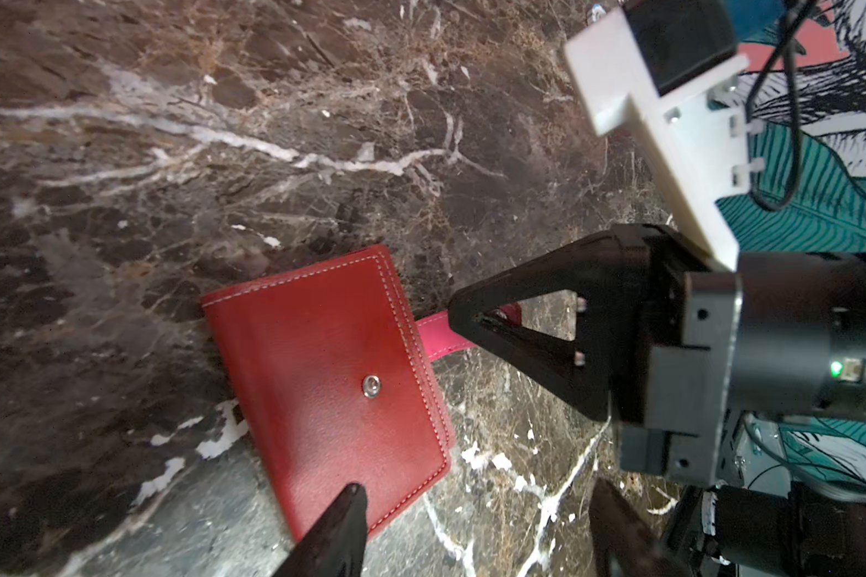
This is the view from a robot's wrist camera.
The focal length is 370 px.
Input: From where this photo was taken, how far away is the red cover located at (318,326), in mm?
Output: 149 mm
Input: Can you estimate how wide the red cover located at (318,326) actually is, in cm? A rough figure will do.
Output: 7 cm
